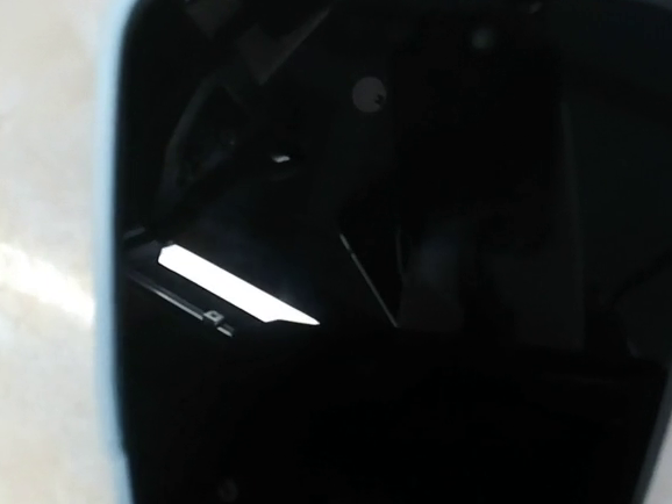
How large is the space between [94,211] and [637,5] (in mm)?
82

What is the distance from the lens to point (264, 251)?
0.281ft

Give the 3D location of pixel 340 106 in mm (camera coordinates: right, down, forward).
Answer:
(1, -20, 80)

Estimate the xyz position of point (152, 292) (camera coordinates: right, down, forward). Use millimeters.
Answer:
(-28, 6, 87)

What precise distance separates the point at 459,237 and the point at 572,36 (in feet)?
0.106

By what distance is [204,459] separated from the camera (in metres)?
0.095

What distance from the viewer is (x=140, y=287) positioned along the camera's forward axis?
0.087 metres

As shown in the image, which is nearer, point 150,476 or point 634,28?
point 634,28

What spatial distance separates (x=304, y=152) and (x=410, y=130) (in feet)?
0.050

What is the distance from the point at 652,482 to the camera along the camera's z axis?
0.092 metres

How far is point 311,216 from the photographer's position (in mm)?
84

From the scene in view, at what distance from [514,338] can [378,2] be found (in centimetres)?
5.3

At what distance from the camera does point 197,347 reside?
9.0 cm

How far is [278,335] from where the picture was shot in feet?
0.293

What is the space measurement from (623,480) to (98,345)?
9.0 cm

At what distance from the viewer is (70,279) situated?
0.280ft

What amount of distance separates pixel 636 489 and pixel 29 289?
10.6 centimetres

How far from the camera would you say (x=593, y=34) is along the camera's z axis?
7.5cm

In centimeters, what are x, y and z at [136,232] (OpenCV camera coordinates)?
(-2.9, -0.3, 8.5)
